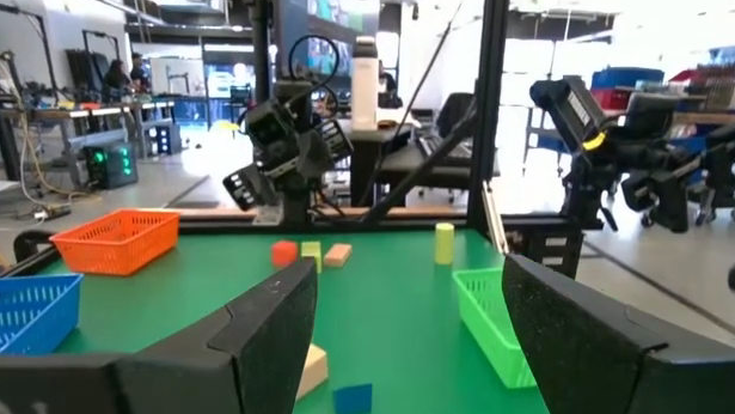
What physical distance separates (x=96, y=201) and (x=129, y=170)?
786 mm

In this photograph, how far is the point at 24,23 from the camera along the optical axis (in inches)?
163.07

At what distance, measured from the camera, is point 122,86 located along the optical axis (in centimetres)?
468.1

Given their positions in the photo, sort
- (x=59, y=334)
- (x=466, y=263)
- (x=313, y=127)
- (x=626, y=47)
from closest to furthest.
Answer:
(x=59, y=334), (x=313, y=127), (x=466, y=263), (x=626, y=47)

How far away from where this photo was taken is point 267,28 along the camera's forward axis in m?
1.13

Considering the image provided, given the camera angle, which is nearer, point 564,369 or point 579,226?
point 564,369

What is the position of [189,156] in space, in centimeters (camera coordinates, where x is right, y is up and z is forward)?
(-234.2, 66.7, 513.2)

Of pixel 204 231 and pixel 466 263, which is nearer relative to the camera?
pixel 466 263

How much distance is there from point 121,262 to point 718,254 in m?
3.33

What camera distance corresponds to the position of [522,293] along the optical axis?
9.5 centimetres

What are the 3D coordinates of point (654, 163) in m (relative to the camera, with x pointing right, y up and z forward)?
(0.466, 0.071, 0.616)

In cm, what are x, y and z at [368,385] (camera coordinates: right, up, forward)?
(0.1, -14.9, 32.0)

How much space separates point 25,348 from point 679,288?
2622mm

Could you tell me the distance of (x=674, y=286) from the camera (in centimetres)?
204.1

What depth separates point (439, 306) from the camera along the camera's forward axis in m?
0.49

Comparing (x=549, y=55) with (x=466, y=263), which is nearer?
(x=466, y=263)

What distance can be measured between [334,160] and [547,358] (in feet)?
1.54

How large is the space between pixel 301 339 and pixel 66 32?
5892 mm

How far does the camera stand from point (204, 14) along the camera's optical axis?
4783 millimetres

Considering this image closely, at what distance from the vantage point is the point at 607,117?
71.3 cm

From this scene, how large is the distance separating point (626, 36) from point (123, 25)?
19.479 feet

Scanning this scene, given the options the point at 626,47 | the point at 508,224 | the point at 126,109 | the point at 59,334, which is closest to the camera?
the point at 59,334

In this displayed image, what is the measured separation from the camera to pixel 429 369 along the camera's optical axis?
14.86 inches
